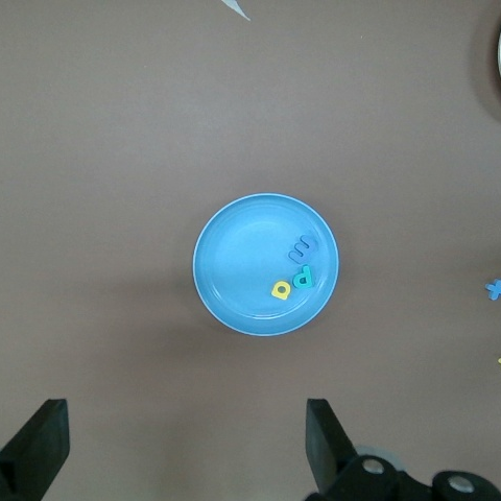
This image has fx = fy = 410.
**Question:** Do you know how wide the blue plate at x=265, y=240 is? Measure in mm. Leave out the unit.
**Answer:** 196

